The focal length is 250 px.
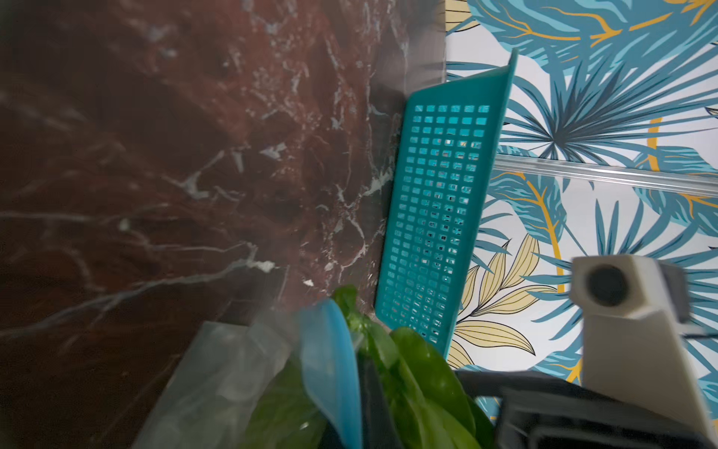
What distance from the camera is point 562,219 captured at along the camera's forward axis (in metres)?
0.724

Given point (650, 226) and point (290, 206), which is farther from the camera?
point (650, 226)

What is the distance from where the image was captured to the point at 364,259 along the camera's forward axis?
0.936ft

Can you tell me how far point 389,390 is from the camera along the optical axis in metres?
0.095

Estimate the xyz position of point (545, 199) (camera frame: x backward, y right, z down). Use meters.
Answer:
(-0.752, 0.560, -0.068)

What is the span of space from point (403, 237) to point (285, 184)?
0.201 metres

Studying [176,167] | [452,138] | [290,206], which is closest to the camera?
[176,167]

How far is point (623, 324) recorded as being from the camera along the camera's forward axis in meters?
0.136

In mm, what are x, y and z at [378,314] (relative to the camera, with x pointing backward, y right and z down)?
(-355, 29, 120)

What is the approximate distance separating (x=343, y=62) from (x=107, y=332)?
173mm

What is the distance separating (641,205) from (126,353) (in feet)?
3.381

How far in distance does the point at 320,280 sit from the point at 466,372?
0.116 meters

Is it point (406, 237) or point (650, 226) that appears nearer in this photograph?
point (406, 237)

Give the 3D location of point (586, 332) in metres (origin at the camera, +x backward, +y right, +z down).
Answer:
(-0.151, 0.138, 0.062)

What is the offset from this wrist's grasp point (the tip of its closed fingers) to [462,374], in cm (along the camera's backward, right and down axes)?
(-2.2, 4.9, 1.6)

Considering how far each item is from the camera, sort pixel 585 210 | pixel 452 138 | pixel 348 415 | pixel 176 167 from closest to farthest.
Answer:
pixel 348 415 < pixel 176 167 < pixel 452 138 < pixel 585 210

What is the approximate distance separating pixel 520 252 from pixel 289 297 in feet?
2.548

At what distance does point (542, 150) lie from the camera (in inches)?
28.27

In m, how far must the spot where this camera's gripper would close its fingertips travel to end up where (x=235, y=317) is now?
0.069

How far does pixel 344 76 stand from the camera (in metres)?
0.169

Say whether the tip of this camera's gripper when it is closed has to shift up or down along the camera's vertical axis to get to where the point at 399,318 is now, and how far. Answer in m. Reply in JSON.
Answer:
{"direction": "down", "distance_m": 0.067}

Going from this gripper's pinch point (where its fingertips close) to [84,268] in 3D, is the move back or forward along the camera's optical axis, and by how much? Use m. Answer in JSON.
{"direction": "back", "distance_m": 0.025}

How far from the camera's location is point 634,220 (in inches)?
26.40

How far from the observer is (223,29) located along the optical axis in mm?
92

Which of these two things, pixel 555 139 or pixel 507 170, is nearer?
pixel 555 139

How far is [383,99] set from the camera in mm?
238

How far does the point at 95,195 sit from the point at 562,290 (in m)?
0.898
